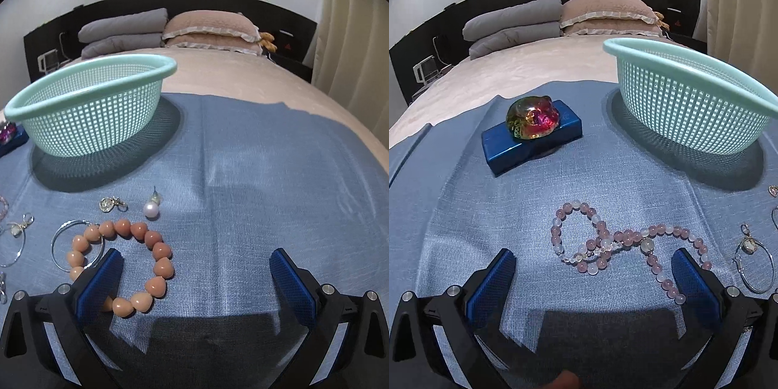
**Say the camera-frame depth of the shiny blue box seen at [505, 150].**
It's about 14.6 cm away.

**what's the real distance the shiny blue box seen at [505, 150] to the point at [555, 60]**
36.9 cm or so.

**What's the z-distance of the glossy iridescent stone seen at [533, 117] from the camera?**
It's 13.9 cm away.

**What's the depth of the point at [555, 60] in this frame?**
It's roughly 38.0 cm from the lens.

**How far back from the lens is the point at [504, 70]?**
It's about 38.5 cm away.

